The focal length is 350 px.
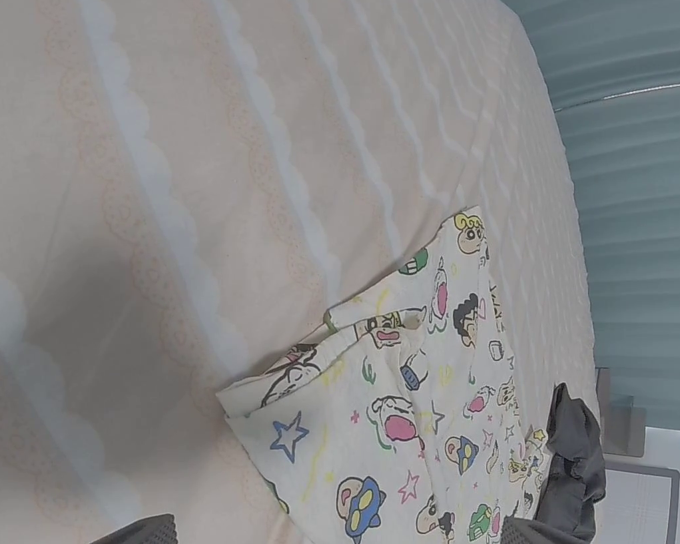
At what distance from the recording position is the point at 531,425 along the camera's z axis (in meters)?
0.504

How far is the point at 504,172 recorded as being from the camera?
492 millimetres

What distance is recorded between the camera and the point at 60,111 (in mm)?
119

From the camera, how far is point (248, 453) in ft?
0.472

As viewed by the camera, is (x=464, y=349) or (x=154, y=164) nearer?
(x=154, y=164)

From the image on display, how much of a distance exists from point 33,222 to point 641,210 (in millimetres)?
1689

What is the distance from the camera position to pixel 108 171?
0.131m

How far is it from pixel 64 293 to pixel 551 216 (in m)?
0.863

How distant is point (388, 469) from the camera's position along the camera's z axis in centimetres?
20.5

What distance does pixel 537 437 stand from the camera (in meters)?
0.465

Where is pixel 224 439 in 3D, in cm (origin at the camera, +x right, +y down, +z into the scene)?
(-5.6, 7.7, 14.5)

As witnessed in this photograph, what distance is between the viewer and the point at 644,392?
1419mm

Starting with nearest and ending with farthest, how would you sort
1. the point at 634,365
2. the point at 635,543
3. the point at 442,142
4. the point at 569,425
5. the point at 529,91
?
the point at 442,142
the point at 569,425
the point at 529,91
the point at 635,543
the point at 634,365

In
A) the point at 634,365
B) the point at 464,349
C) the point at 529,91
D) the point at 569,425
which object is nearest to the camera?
the point at 464,349

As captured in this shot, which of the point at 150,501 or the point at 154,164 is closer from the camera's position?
the point at 150,501

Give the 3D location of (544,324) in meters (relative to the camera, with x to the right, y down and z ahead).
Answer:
(0.382, 0.084, 0.587)

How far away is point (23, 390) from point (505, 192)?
54.9 cm

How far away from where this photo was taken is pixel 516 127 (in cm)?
59.3

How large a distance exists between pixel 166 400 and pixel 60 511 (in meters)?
0.064

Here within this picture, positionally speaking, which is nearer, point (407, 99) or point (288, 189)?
point (288, 189)

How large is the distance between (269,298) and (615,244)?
1.627 m

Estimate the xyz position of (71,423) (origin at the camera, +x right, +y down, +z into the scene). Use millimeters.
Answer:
(-104, 52, 102)

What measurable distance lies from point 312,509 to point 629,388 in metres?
2.122
